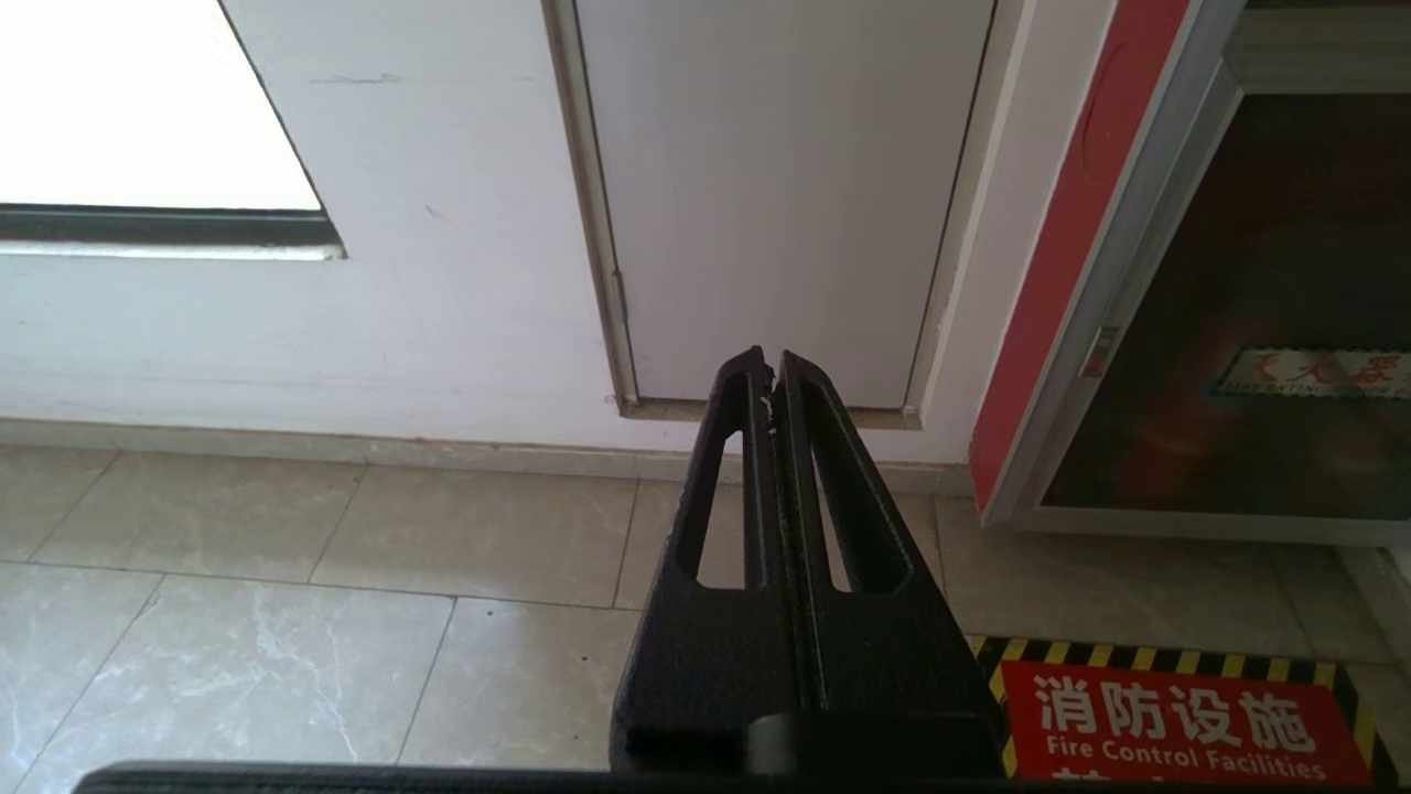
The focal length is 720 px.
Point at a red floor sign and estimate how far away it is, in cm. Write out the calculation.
Location: (1109, 723)
Opposite edges: (1009, 719), (1347, 727)
Size in pixels = √((1347 − 1009)² + (727 − 719)²) = 338 px
Physical size ≈ 50.2 cm
Depth = focal length × physical size / size in pixels = 720 × 50.2 / 338 = 106.9 cm
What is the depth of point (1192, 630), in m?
1.230
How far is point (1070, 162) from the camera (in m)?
0.903
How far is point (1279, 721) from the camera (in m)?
1.123
